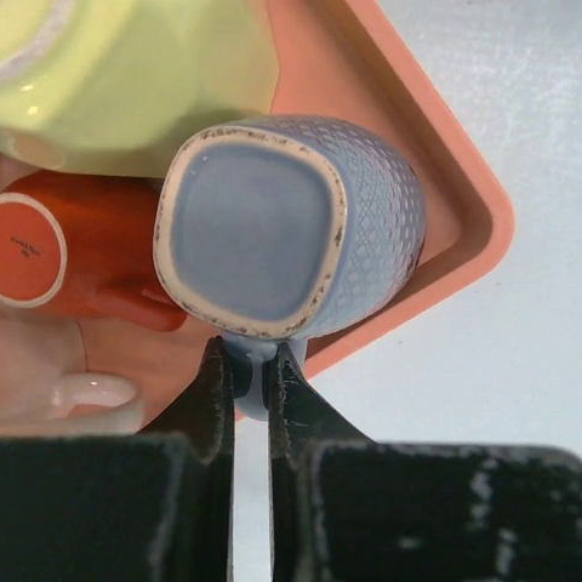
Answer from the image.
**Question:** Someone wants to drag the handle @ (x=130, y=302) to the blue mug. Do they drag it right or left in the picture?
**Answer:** right

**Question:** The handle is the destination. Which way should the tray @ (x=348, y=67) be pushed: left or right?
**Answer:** left

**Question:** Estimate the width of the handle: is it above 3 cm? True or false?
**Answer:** False.

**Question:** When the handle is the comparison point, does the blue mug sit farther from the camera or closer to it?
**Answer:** closer

